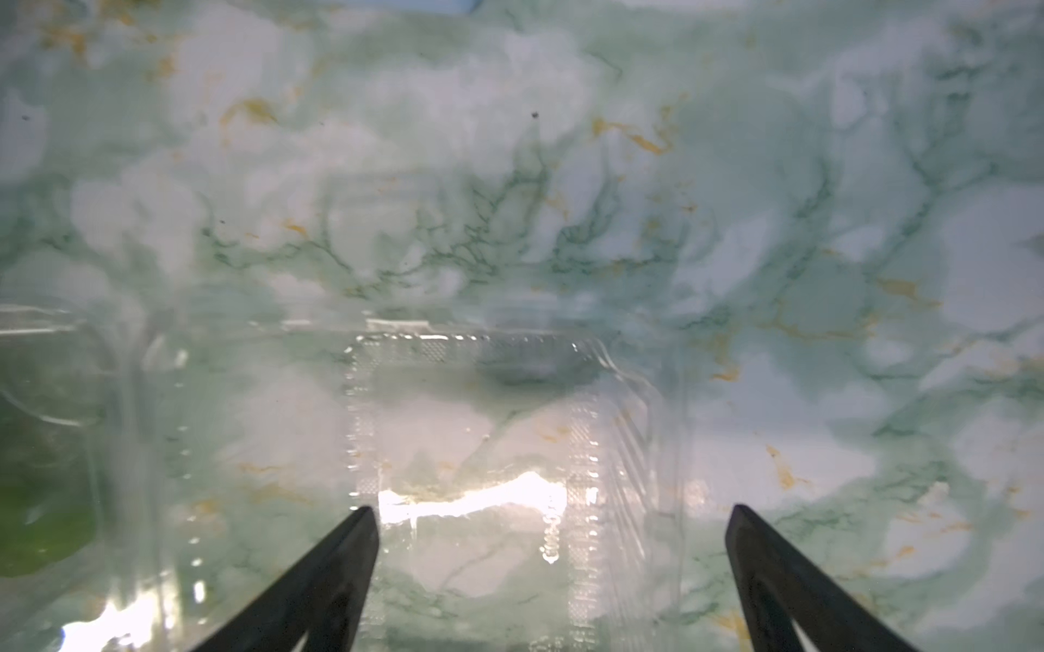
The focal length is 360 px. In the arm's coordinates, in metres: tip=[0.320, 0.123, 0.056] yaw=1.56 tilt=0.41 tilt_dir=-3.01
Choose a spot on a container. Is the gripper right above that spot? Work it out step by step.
Container: pixel (487, 422)
Spot straight below the gripper: (551, 454)
Error right in the picture ≈ -0.024 m
Error up in the picture ≈ 0.011 m
Picture right, in the arm's axes = (cos(yaw), sin(yaw)) = (cos(1.56), sin(1.56)) = (0.011, 1.000)
Picture up, in the arm's axes = (-sin(yaw), cos(yaw)) = (-1.000, 0.011)
Move = error right * picture right + error up * picture up = -0.024 * (0.011, 1.000) + 0.011 * (-1.000, 0.011) = (-0.011, -0.024) m
Target = tip + move = (0.320, 0.123) + (-0.011, -0.024) = (0.309, 0.099) m
Length of the move = sqrt((-0.011)^2 + (-0.024)^2) = 0.026 m
Lined up (within 0.02 m)? 0.026 >= 0.02, so no
